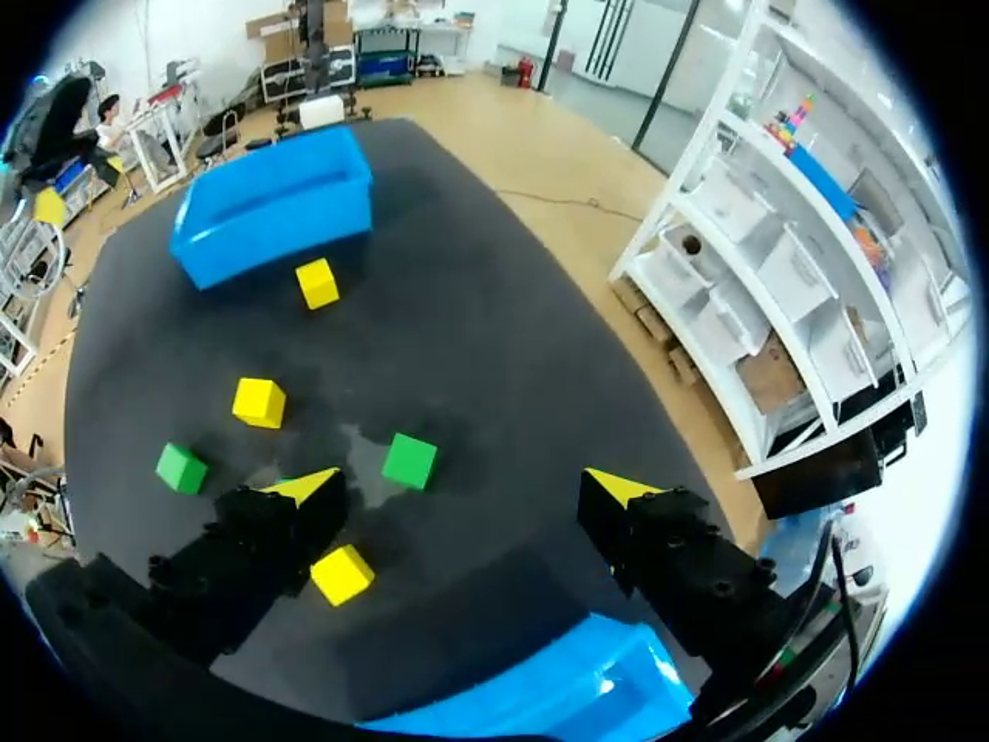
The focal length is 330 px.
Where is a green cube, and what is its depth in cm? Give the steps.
Pixel: (410, 458)
Edge pixels: (386, 453), (431, 470)
Size in pixels = sqrt((431 - 386)^2 + (470 - 453)^2) = 48 px
Actual size: about 3.1 cm
Distance = focal length * actual size / size in pixels = 330 * 3.1 / 48 = 21.3 cm
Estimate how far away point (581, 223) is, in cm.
156.6
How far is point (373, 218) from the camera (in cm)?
34.5
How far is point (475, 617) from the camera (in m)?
0.18
